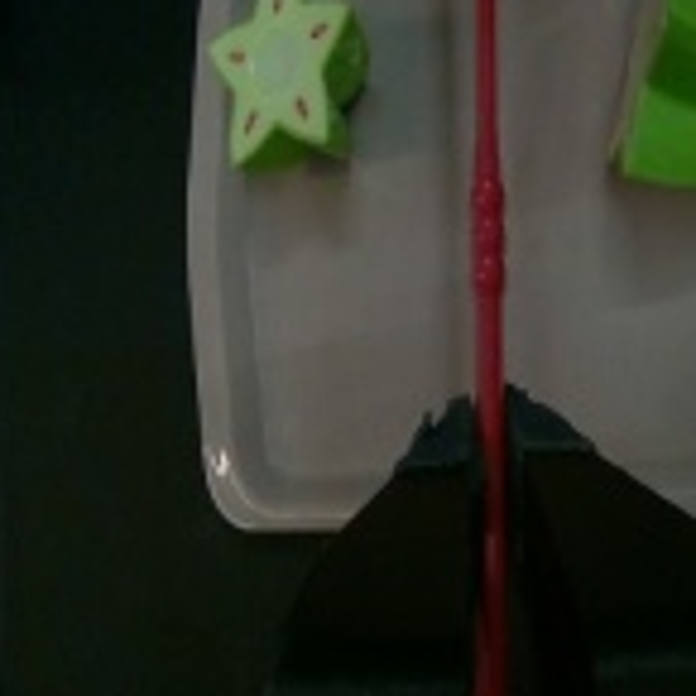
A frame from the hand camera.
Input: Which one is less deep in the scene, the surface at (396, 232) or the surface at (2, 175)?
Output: The surface at (396, 232).
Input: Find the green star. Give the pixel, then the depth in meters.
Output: (276, 60), 0.232 m
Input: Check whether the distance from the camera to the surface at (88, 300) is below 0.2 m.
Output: No.
